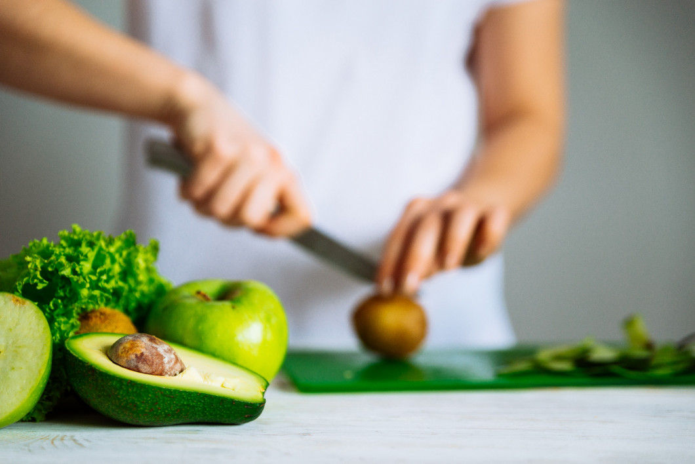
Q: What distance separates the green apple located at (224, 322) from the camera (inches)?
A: roughly 19.0 inches
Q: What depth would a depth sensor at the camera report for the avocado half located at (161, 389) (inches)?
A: roughly 16.7 inches
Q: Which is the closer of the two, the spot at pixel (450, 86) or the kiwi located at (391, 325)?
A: the kiwi located at (391, 325)
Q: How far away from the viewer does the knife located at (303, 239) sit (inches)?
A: roughly 28.7 inches
